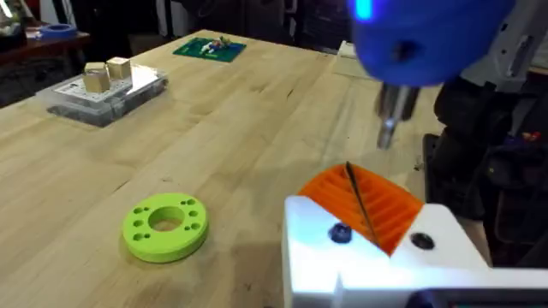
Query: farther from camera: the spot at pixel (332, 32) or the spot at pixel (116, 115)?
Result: the spot at pixel (332, 32)
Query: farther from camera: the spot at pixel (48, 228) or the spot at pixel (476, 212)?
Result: the spot at pixel (476, 212)
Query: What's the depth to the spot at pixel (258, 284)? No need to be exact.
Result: The depth is 31 centimetres.
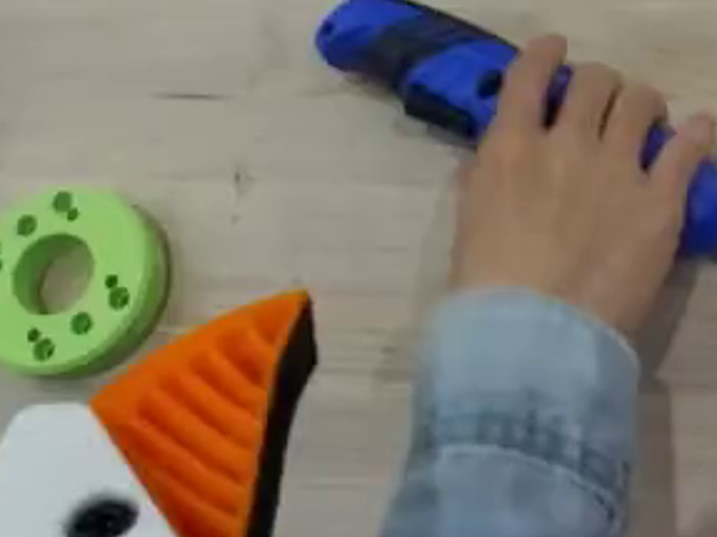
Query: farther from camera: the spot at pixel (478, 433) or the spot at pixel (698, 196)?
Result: the spot at pixel (698, 196)
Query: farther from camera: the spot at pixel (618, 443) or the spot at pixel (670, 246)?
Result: the spot at pixel (670, 246)
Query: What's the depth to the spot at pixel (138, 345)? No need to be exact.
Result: The depth is 44 centimetres.
